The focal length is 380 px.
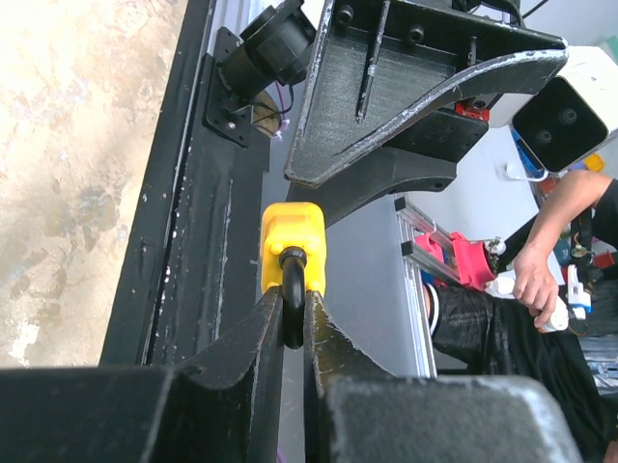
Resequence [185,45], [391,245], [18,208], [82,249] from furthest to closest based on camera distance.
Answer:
[391,245], [185,45], [82,249], [18,208]

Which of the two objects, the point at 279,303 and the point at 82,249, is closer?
the point at 279,303

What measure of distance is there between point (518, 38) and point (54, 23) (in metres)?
0.413

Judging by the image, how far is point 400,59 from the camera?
0.154 metres

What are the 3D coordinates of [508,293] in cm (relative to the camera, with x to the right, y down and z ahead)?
(50.5, 15.5, 97.7)

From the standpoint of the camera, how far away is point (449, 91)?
14.7cm

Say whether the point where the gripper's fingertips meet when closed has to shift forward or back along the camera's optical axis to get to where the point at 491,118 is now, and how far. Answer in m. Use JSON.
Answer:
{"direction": "forward", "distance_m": 0.060}

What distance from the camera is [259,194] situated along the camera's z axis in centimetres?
49.9

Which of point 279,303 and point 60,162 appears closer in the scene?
point 279,303

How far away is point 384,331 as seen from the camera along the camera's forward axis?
63.4 centimetres

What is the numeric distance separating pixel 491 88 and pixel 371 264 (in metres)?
0.533

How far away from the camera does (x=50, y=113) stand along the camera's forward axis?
1.074 feet

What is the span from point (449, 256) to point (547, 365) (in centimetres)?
32.9

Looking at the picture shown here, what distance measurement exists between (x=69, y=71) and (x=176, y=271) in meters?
0.216

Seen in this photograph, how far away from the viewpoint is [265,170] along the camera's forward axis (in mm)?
528

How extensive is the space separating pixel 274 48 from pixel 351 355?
44.2 centimetres

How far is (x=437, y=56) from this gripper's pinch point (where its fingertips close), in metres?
0.116

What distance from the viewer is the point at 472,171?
100.14 inches

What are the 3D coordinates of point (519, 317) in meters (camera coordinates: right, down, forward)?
(0.494, 0.202, 0.905)

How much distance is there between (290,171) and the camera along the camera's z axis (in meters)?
0.135

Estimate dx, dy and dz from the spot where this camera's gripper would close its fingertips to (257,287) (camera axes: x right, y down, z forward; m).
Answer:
(-0.060, 0.038, 0.295)

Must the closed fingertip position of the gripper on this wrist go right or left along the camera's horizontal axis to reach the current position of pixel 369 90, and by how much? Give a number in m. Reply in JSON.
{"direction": "right", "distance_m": 0.029}

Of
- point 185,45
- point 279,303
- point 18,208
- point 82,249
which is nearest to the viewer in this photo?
point 279,303

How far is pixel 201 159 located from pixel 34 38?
0.603 feet

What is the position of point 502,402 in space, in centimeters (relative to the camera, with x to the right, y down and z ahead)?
(1.6, 1.4, 3.2)

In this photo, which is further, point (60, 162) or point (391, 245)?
point (391, 245)

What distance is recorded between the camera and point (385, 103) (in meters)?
0.148
